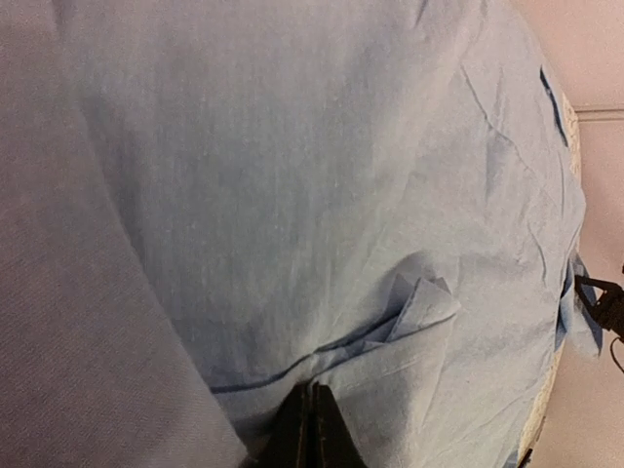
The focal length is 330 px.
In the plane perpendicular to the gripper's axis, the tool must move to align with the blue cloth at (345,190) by 1.1 centimetres right and 5.4 centimetres up.
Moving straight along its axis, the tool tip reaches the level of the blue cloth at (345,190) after 3.7 centimetres.
